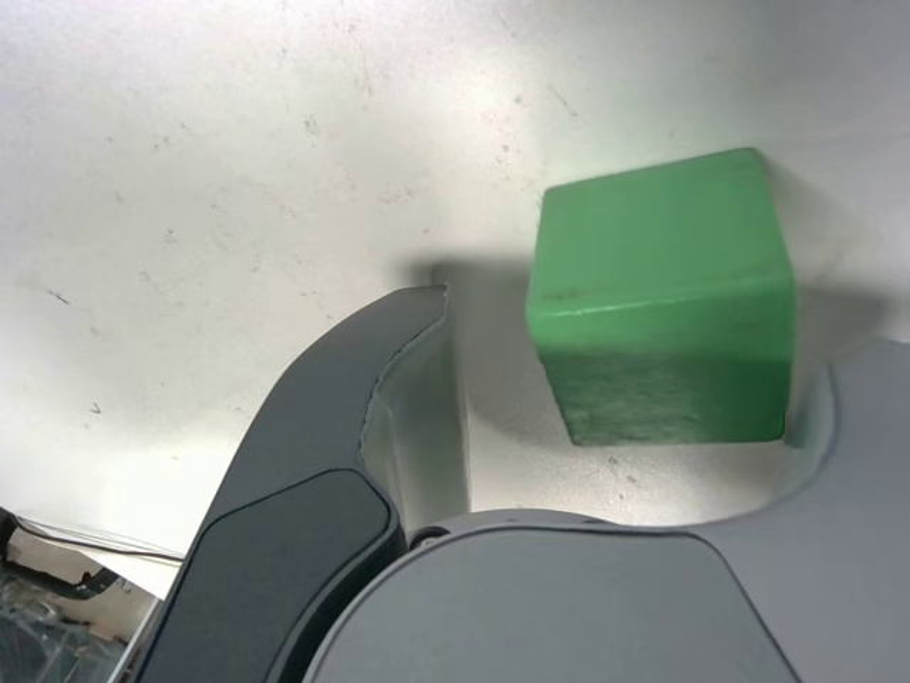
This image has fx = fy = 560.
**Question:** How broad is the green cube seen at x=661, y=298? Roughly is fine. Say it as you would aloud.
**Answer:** thirty-eight millimetres

